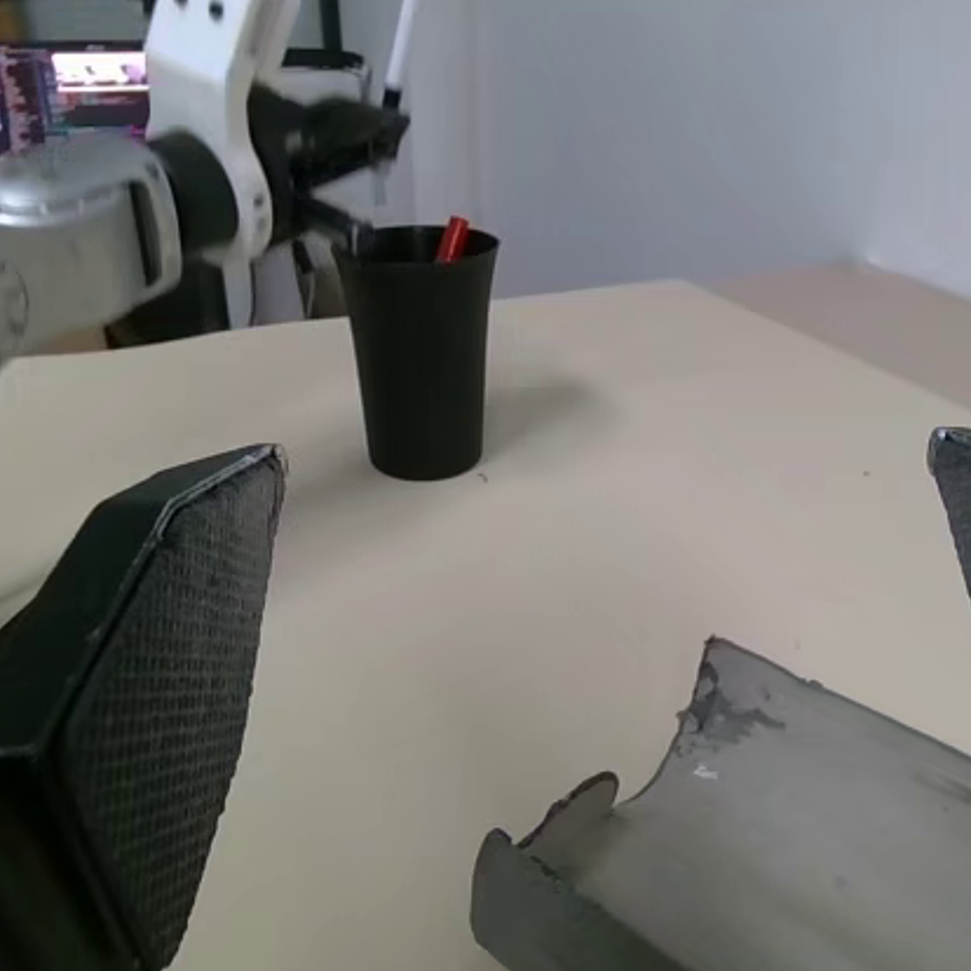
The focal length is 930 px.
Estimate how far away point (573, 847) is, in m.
0.25
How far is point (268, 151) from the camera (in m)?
0.36
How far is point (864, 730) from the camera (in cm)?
25.6
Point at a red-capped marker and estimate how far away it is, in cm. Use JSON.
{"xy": [451, 240], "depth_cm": 46.7}
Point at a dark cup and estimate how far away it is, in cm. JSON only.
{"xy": [428, 348], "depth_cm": 42.8}
